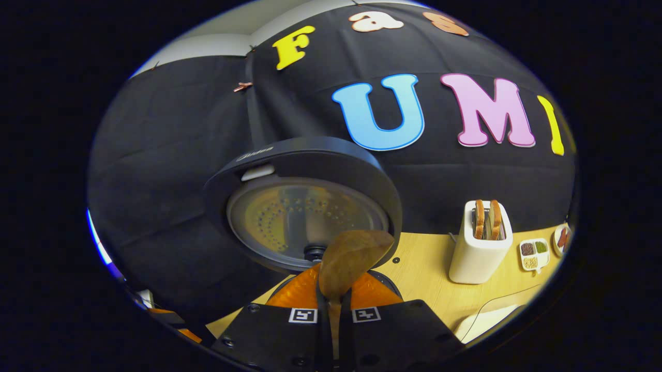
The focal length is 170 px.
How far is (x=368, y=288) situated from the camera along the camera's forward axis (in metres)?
0.09

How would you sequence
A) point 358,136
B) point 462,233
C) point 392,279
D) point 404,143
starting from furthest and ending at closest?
point 358,136
point 404,143
point 392,279
point 462,233

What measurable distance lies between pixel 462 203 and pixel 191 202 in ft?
3.92

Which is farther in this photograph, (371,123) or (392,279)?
(371,123)

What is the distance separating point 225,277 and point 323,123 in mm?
1089

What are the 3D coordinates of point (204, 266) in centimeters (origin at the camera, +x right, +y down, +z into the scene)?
(-70.5, 47.3, 60.8)

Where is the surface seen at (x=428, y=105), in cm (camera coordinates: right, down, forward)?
(31.3, -31.4, 40.2)

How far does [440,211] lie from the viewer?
20.12 inches

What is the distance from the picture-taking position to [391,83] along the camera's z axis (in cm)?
43.1

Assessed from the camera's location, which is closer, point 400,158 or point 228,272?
point 400,158

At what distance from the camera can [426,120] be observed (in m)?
0.43

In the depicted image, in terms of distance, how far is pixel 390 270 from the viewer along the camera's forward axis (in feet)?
1.32

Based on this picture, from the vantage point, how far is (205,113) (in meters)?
0.62

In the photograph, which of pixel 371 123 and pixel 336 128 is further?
pixel 336 128

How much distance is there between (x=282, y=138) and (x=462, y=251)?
0.85 m

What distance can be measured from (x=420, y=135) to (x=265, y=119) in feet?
2.41

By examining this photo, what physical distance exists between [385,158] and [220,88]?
3.521ft

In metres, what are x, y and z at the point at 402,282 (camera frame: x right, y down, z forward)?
(0.184, 0.275, 0.344)

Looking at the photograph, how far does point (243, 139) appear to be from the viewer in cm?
84.9

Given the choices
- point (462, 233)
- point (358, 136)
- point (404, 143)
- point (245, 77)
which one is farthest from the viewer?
point (245, 77)

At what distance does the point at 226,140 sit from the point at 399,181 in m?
0.92

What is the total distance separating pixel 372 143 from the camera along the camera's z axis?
55.3 cm

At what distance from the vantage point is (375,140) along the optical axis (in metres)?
0.54
